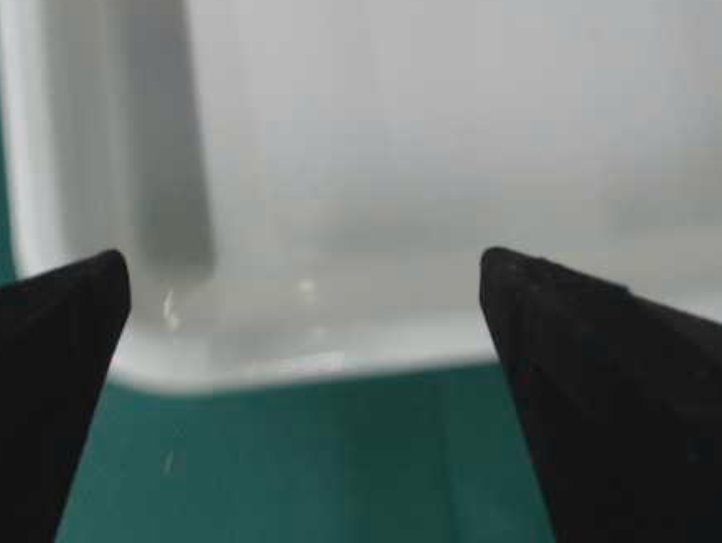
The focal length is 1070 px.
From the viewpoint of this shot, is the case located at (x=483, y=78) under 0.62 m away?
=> yes
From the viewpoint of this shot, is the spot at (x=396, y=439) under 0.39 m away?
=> yes
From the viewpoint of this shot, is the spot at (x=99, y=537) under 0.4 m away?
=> yes
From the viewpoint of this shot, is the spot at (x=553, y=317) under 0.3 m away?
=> yes
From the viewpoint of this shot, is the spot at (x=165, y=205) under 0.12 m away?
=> no
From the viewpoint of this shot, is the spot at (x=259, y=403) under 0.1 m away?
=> no
